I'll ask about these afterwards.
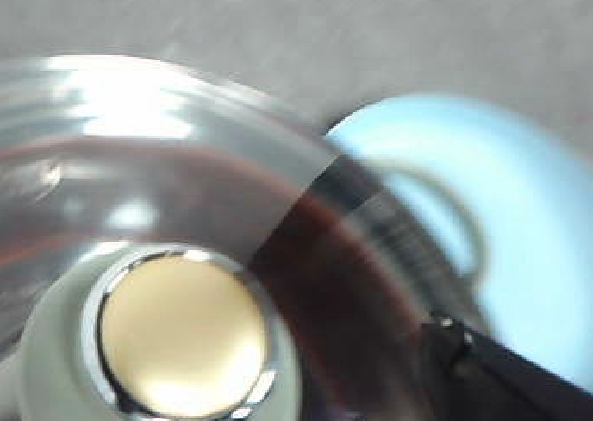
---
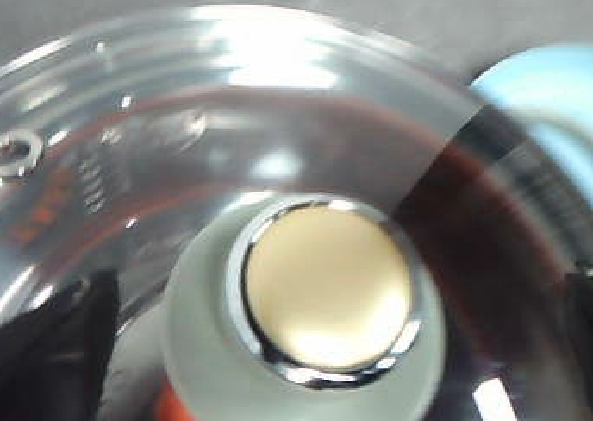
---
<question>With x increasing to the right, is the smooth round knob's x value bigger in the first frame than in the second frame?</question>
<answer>no</answer>
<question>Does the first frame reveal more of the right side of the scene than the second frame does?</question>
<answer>yes</answer>
